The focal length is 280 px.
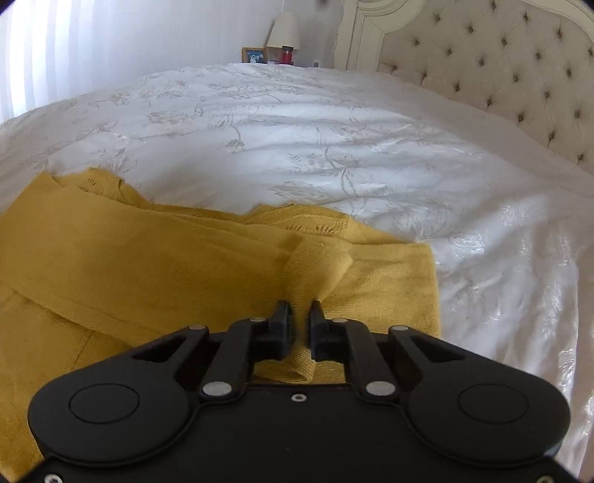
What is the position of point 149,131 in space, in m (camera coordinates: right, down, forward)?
(-0.234, -0.176, 0.361)

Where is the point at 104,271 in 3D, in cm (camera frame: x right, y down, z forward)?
(-14.4, 2.0, 16.7)

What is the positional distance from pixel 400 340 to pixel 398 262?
14.4cm

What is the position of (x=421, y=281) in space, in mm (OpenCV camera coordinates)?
(94, 29, 199)

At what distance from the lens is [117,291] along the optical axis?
0.158 metres

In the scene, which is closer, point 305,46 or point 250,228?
point 250,228

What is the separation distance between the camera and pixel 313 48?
145.1cm

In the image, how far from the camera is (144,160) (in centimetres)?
30.2

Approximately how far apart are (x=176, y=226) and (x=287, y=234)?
0.089 metres

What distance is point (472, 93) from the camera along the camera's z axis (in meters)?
0.916

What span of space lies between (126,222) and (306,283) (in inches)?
6.75

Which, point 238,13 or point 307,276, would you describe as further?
point 238,13

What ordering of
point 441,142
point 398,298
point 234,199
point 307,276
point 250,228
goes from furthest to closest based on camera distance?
point 441,142
point 234,199
point 250,228
point 398,298
point 307,276

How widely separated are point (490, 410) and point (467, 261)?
23.9 centimetres

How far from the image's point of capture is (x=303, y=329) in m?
0.132

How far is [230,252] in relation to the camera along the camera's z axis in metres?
0.192

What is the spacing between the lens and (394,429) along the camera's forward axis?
0.043m

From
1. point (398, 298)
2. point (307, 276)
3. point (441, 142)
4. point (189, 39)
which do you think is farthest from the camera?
point (189, 39)

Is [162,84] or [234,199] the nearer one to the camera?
[234,199]

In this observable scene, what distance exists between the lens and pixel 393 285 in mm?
195

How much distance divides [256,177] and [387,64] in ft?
4.175

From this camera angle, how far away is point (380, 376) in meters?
0.061

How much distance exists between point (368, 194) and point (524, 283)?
0.210m
